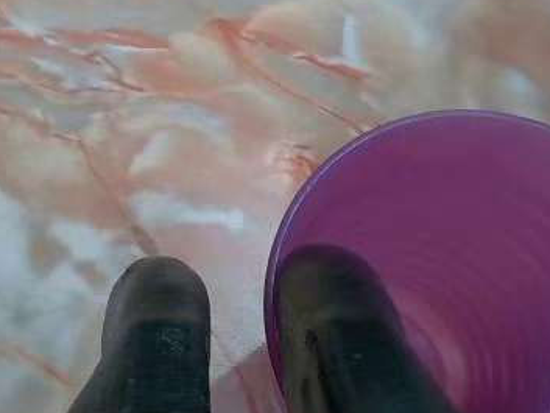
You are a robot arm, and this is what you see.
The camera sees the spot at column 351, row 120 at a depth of 25.0 cm.
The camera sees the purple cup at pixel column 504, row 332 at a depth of 14.9 cm.
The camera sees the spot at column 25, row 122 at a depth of 21.0 cm.
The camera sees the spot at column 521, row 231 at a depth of 13.8 cm.
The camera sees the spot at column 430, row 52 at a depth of 28.6 cm.
